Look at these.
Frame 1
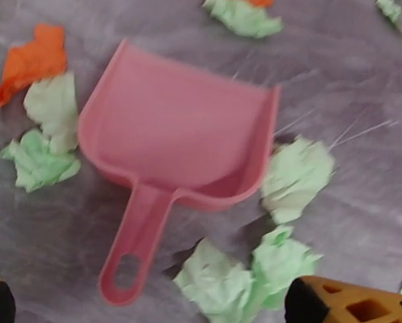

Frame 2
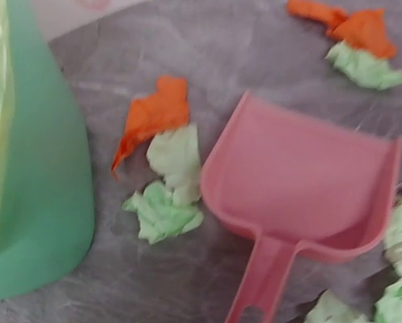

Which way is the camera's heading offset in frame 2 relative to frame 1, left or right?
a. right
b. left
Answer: b
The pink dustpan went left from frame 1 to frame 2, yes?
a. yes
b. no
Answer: b
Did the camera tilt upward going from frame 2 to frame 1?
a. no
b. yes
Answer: a
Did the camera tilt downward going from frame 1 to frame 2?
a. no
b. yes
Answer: a
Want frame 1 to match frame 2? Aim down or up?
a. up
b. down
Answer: a
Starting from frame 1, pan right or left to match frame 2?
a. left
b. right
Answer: a
